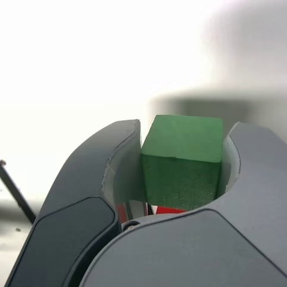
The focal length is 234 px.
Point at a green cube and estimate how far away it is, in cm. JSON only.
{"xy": [183, 160], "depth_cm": 10.5}
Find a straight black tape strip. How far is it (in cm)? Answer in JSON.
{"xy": [10, 185], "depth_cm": 32.4}
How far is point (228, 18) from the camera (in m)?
0.15
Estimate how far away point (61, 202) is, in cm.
7.4
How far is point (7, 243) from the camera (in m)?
0.42
